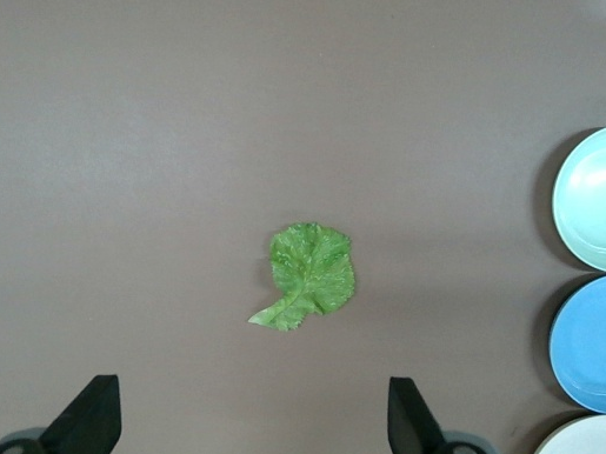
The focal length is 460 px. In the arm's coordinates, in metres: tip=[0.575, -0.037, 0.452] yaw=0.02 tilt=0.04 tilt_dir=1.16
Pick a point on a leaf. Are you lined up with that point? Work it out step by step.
Leaf: at (311, 266)
Spot straight below the gripper: (269, 261)
Gap right in the image ~ 0.056 m
Gap up in the image ~ -0.007 m
Image right, in the arm's axes = (cos(yaw), sin(yaw)) = (cos(0.02), sin(0.02)) = (1.000, 0.020)
Image up, in the arm's axes = (-sin(yaw), cos(yaw)) = (-0.020, 1.000)
Move = gap right * image right + gap up * image up = 0.056 * (1.000, 0.020) + (-0.007) * (-0.020, 1.000) = (0.056, -0.006) m
New position = tip + move = (0.575, -0.037) + (0.056, -0.006) = (0.631, -0.043) m
Length of the move = sqrt(0.056**2 + (-0.006)**2) = 0.056 m
Lined up (within 0.02 m)? 0.056 >= 0.02, so no
